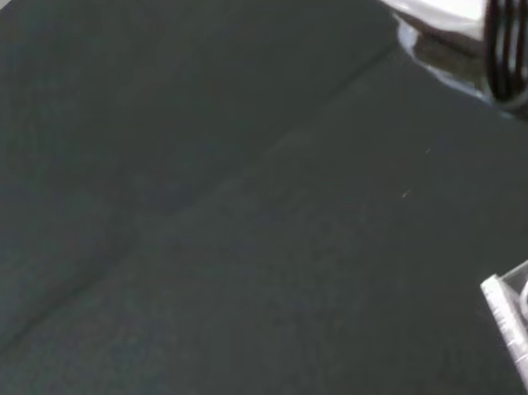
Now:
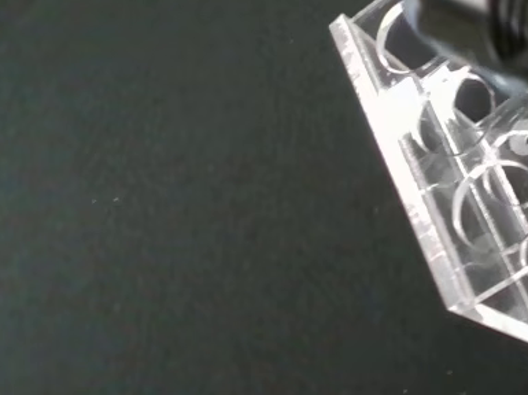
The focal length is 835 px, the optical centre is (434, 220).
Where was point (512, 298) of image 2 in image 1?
out of view
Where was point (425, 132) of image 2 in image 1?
out of view
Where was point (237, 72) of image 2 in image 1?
[363, 287]
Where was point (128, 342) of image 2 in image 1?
out of view
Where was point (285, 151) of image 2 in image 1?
[406, 360]
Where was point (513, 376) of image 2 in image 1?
out of view
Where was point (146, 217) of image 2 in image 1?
out of view
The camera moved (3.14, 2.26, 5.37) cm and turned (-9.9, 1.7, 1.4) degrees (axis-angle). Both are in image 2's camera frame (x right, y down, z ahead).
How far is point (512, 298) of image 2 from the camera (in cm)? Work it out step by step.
Same point in image 1: out of view, so can't triangulate
Estimated depth ≈ 18.8 cm
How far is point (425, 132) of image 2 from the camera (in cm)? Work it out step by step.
Same point in image 1: out of view, so can't triangulate
Estimated depth ≈ 19.3 cm
